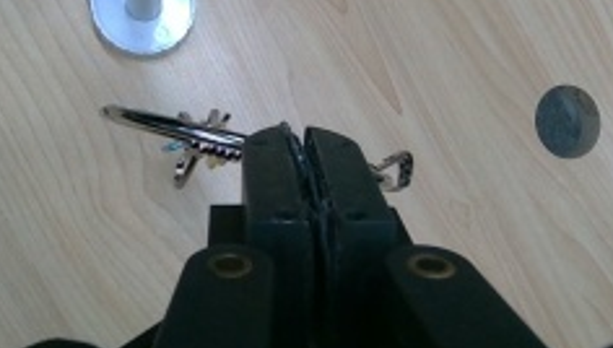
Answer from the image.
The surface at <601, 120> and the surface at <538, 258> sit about 10 cm from each other.
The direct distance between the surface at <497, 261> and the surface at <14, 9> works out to 33 cm.
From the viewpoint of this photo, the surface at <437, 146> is 37 cm away.
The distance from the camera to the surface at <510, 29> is 38 cm.
